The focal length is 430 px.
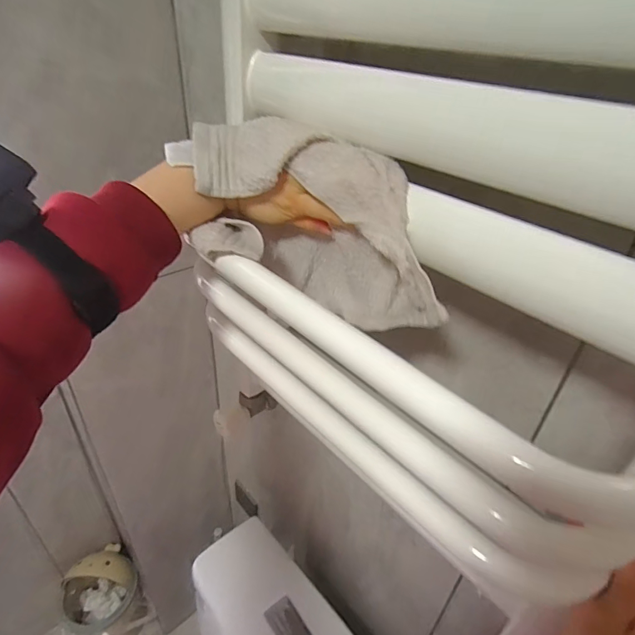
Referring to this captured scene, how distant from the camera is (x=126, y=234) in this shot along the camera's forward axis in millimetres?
275

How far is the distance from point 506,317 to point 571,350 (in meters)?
0.053

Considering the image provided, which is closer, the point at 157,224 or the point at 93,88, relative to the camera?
the point at 157,224

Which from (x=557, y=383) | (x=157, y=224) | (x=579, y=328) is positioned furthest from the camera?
(x=557, y=383)

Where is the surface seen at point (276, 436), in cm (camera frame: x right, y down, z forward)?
(-7.4, 21.1, 76.3)

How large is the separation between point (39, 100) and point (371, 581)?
0.801 metres

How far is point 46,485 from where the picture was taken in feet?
3.239

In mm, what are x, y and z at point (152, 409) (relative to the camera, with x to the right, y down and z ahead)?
(-309, 172, 801)

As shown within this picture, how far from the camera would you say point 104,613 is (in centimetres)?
116.3

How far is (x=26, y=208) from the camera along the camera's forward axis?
0.814 feet

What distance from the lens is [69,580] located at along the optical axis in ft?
3.615

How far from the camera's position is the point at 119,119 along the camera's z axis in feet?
1.804

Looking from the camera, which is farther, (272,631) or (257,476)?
(257,476)

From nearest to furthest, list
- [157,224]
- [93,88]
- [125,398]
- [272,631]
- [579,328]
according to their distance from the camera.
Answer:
[579,328] < [157,224] < [93,88] < [272,631] < [125,398]

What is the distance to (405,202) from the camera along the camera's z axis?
287mm

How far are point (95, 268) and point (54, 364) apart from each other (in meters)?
0.061

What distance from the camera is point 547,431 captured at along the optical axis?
0.355 m

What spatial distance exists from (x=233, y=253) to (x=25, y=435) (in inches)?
6.57

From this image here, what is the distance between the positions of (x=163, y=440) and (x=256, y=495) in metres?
0.260

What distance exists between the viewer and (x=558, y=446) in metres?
0.350

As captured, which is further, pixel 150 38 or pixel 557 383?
pixel 150 38

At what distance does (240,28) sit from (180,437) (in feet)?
2.488

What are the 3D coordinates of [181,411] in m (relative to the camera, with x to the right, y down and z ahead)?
(-0.270, 0.186, 0.849)
